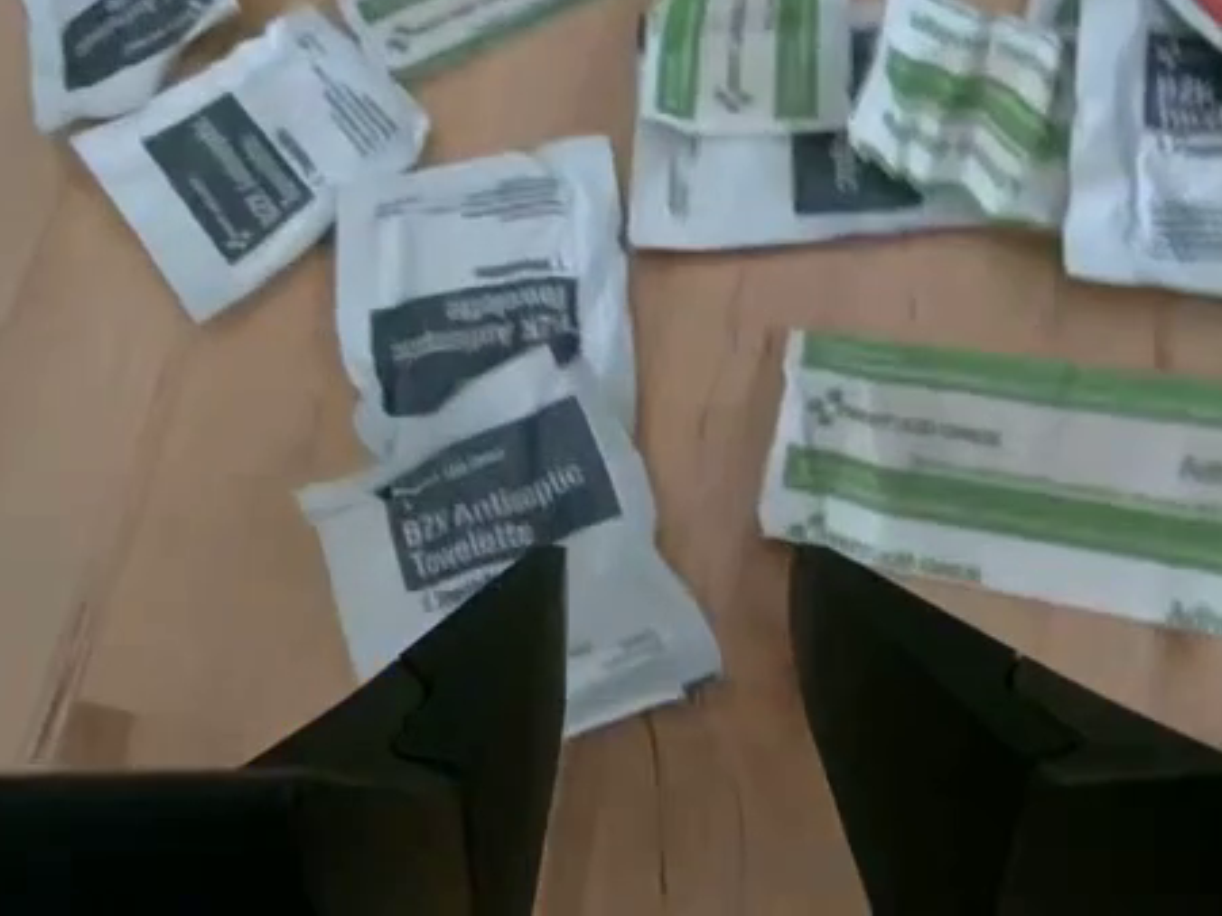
farther item, the white packet @ (220,166) vs the green-and-white strip @ (1166,500): the white packet
breadth of the white packet @ (220,166): 55 mm
